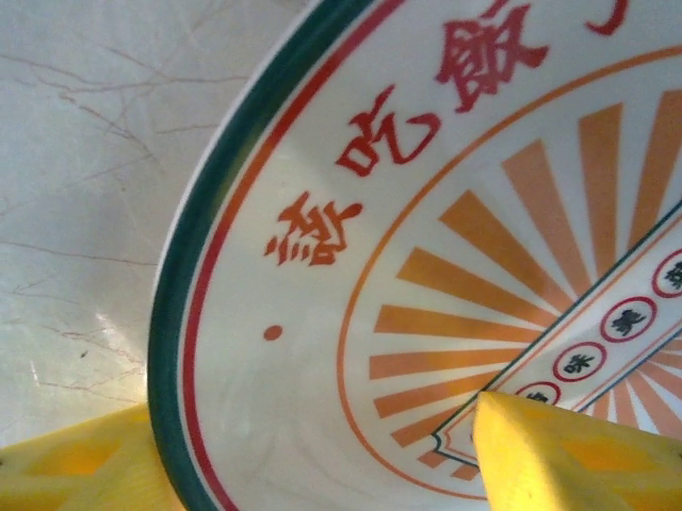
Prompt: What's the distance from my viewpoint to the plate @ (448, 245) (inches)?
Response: 2.7in

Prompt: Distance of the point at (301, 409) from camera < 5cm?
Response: no

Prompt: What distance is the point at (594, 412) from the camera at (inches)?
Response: 3.9in

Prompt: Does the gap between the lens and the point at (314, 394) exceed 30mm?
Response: yes

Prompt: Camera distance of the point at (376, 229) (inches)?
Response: 2.6in

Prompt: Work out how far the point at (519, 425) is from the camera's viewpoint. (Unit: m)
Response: 0.073m

